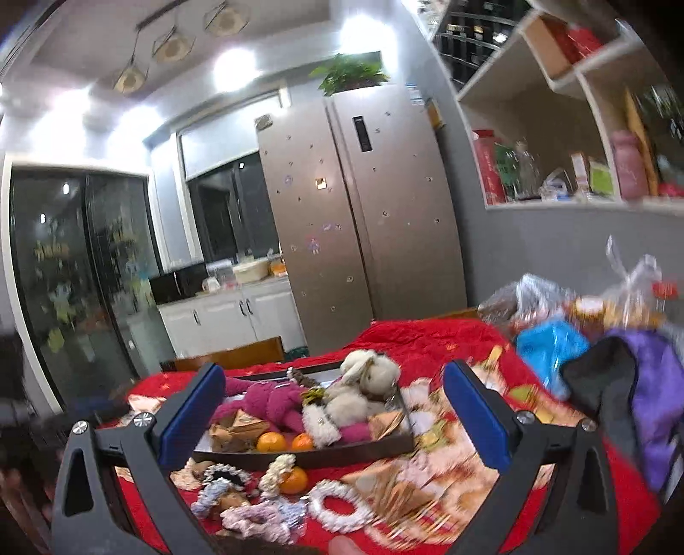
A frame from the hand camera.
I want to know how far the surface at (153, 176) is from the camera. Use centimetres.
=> 200.5 centimetres
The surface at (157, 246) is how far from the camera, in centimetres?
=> 210.3 centimetres
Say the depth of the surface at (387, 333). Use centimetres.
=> 56.0 centimetres
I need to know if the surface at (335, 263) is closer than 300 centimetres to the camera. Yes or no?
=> yes
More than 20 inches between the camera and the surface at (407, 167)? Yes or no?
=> yes
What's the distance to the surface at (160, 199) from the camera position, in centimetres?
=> 206.3 centimetres
